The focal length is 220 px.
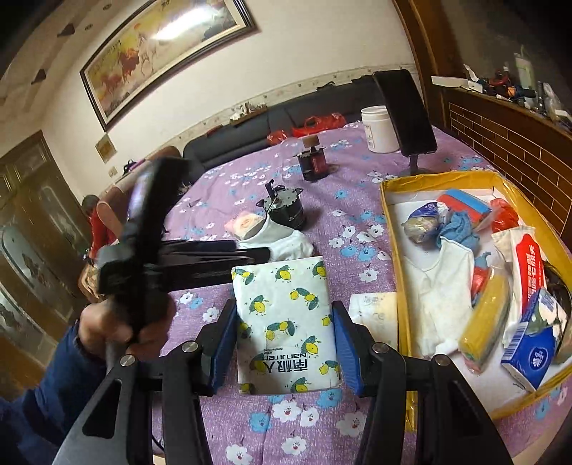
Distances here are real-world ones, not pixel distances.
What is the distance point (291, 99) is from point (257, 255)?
166.5 cm

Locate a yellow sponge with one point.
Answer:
(486, 318)

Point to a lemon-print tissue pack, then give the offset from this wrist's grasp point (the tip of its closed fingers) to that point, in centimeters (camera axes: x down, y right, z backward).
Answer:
(286, 322), offset (0.1, 0.1, 2.3)

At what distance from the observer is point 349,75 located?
1285mm

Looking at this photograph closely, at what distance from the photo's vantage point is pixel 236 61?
1.270 m

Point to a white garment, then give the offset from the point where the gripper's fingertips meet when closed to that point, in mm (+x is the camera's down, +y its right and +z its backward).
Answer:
[440,286], offset (-2, 136, -23)

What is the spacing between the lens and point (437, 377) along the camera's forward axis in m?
0.051

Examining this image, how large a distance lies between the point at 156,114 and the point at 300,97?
4.448 ft

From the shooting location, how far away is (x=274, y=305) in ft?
0.360

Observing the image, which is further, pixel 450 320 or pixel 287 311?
pixel 450 320

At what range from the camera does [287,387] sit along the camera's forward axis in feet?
0.301

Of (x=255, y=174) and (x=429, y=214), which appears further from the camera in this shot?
(x=255, y=174)

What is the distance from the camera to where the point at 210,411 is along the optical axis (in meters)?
0.169

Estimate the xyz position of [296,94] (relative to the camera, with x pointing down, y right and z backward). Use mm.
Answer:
(-1219, 112, -1456)

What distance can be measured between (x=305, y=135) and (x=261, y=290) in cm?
124.5

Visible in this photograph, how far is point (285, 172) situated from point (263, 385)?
506 mm

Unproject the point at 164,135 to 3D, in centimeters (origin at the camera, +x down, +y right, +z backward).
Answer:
(-108.6, -114.7, -171.4)

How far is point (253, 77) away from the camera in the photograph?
4.511 feet

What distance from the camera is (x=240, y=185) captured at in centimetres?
58.9

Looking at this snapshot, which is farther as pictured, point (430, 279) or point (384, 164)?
point (384, 164)

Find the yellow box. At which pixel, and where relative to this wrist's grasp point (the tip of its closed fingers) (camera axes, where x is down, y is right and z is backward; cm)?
(402, 286), offset (-0.3, 10.1, -3.6)
